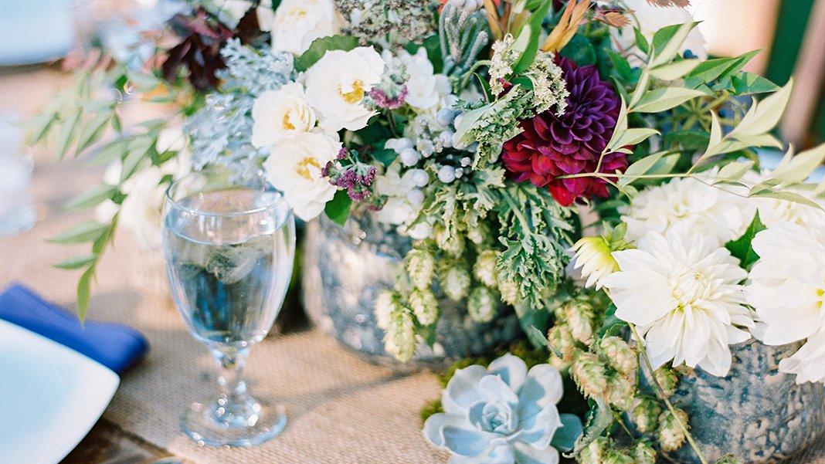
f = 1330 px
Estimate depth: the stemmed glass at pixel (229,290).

79.5 centimetres

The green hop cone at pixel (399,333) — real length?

3.7 centimetres

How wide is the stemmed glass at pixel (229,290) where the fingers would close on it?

7.0 centimetres

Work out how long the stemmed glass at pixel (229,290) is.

16.6 centimetres

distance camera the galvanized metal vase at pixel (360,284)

86.6 centimetres

